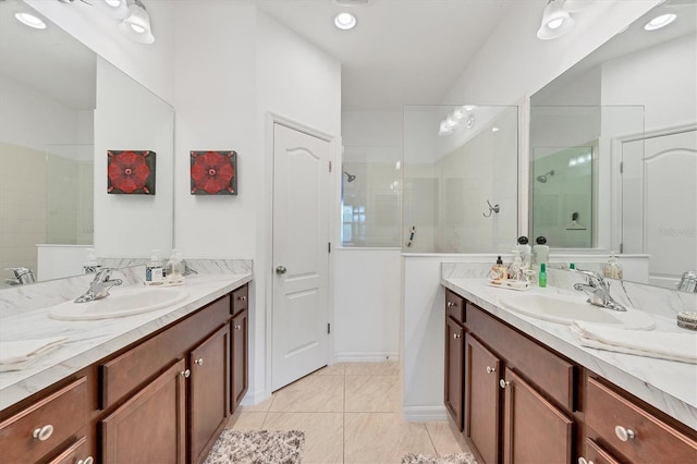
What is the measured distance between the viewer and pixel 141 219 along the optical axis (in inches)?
69.8

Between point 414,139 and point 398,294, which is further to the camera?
point 398,294

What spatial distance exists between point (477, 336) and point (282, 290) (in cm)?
138

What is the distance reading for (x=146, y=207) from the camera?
1810 mm

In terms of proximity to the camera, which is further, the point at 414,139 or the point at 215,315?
the point at 414,139

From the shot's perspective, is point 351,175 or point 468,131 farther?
point 351,175

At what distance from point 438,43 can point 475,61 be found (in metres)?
0.42

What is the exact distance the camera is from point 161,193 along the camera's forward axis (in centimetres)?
192

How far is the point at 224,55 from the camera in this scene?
2.02 metres

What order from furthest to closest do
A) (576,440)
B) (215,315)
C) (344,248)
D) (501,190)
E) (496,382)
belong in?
(344,248), (501,190), (215,315), (496,382), (576,440)

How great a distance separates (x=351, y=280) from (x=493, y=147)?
63.6 inches

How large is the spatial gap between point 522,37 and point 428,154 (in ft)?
3.04

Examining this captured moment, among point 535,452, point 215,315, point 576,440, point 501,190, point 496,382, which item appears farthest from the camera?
point 501,190

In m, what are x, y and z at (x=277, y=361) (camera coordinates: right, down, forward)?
(-0.53, 0.97, 2.16)

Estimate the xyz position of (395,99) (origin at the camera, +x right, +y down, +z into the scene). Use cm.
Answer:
(55, -154, 335)

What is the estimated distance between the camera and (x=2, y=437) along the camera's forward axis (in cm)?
55

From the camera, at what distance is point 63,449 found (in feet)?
2.28

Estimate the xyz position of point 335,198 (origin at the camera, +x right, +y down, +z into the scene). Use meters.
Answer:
(-0.11, -0.30, 2.58)

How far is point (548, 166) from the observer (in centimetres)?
172

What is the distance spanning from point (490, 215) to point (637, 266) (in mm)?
1041

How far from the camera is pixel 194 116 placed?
2021 millimetres

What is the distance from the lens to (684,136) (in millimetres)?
986

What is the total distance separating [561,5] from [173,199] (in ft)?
8.11
